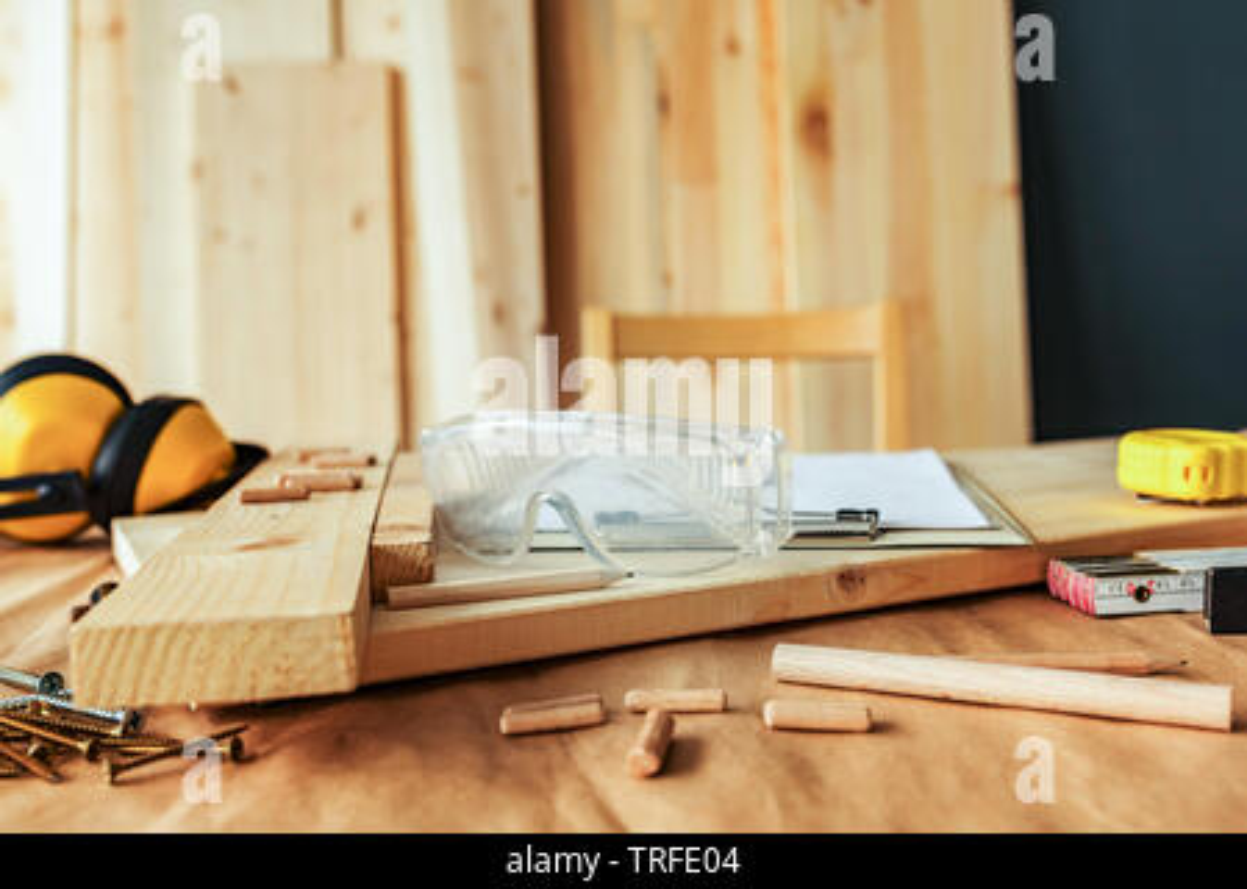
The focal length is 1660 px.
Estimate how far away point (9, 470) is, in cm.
93.1
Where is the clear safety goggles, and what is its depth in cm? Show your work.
Location: (609, 490)
Edge pixels: (426, 476), (787, 501)
Size in pixels = √((787 - 426)² + (501 - 476)²) = 362 px
Real size ≈ 16.7 cm
Distance = focal length · real size / size in pixels = 1660 · 16.7 / 362 = 76.6 cm
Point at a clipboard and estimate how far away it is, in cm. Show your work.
Location: (873, 534)
Edge pixels: (534, 545), (1017, 523)
Size in pixels = √((1017 - 534)² + (545 - 523)²) = 484 px
Real size ≈ 23.1 cm
Distance = focal length · real size / size in pixels = 1660 · 23.1 / 484 = 79.2 cm
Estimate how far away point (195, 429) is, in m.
0.984
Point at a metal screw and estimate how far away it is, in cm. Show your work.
Location: (223, 748)
Edge pixels: (106, 770), (240, 740)
Size in pixels = √((240 - 106)² + (770 - 740)²) = 137 px
Real size ≈ 5.1 cm
Distance = focal length · real size / size in pixels = 1660 · 5.1 / 137 = 61.8 cm
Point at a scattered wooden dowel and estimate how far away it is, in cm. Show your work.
Location: (1006, 684)
Edge pixels: (773, 662), (1228, 707)
Size in pixels = √((1228 - 773)² + (707 - 662)²) = 457 px
Real size ≈ 17.4 cm
Distance = focal length · real size / size in pixels = 1660 · 17.4 / 457 = 63.2 cm
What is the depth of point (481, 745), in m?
0.613
